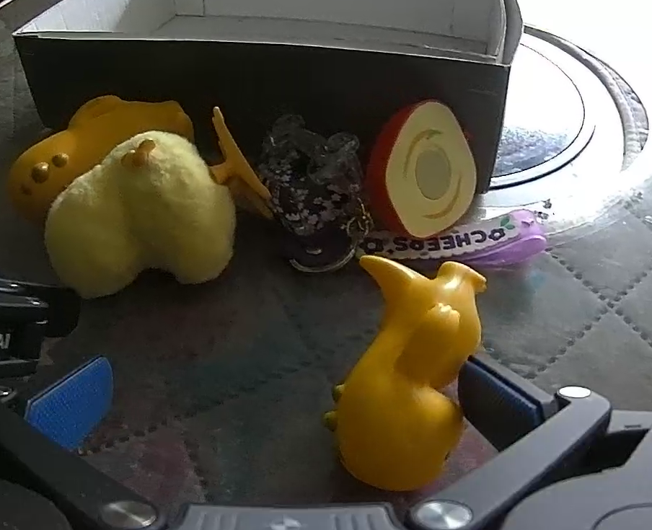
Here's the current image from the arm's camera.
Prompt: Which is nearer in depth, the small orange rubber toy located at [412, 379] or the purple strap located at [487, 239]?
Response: small orange rubber toy

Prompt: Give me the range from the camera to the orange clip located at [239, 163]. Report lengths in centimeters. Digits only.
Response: 21.0

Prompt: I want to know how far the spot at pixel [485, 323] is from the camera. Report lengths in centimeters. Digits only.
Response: 20.0

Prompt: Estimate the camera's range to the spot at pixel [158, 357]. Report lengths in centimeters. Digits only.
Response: 19.5

